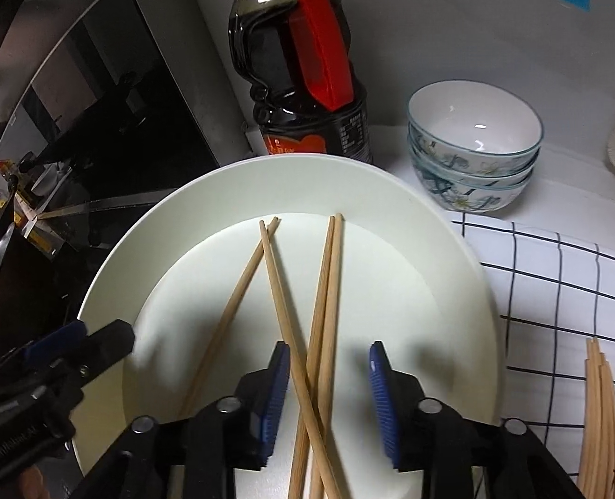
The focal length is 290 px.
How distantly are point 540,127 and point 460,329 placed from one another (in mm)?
171

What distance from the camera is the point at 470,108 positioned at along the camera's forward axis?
0.20 meters

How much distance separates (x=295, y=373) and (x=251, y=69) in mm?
214

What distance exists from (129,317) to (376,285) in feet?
0.70

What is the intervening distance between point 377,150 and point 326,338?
0.22 meters

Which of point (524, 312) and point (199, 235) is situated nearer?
point (524, 312)

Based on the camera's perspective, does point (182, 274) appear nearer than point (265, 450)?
No

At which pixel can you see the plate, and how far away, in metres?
(108,275), 0.200 metres

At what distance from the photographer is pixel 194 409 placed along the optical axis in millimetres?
167

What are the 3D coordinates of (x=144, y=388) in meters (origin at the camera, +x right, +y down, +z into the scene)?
(-0.134, 0.106, 0.184)

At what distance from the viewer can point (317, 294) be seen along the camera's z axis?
0.627 feet

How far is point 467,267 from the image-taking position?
128 mm

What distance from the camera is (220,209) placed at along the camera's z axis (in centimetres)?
24.3

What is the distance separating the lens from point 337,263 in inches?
7.97

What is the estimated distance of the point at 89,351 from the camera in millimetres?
93

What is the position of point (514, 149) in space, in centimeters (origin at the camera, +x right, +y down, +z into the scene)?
(15.7, -8.5, 17.2)

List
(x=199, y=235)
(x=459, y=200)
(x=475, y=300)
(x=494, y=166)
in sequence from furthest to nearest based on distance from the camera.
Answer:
(x=199, y=235)
(x=459, y=200)
(x=494, y=166)
(x=475, y=300)

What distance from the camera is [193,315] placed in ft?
0.70

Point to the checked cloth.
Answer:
(584,294)
